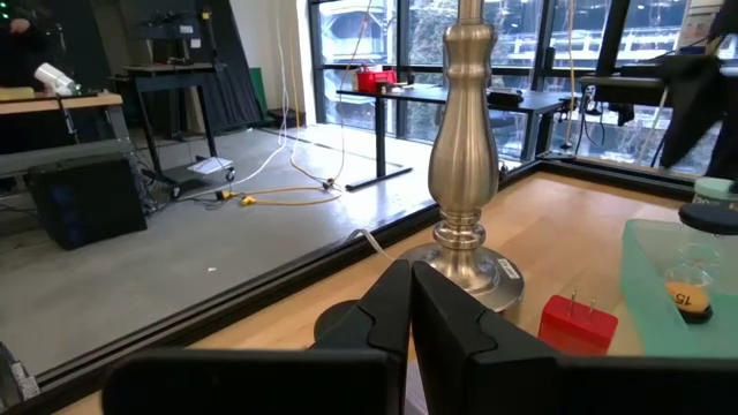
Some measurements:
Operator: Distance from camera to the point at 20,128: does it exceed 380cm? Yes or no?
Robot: no
